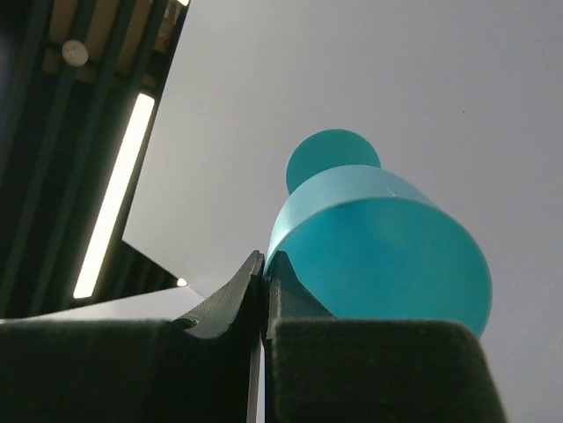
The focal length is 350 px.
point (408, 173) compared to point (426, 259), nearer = point (426, 259)
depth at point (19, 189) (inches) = 64
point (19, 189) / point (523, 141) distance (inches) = 78
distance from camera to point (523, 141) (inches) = 21
